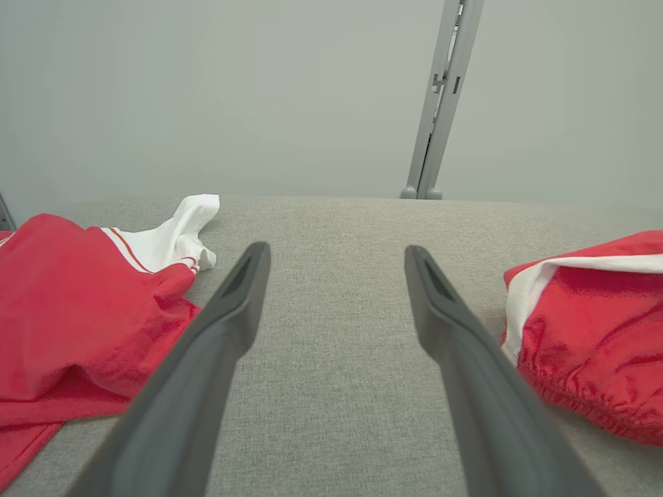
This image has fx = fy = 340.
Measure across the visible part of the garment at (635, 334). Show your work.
True size ≈ 12.7 cm
Opposite edges: (635, 235), (635, 440)
Size in pixels = 440 - 235 = 205 px
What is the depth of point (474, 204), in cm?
47.9
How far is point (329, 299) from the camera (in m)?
0.281
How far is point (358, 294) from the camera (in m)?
0.288
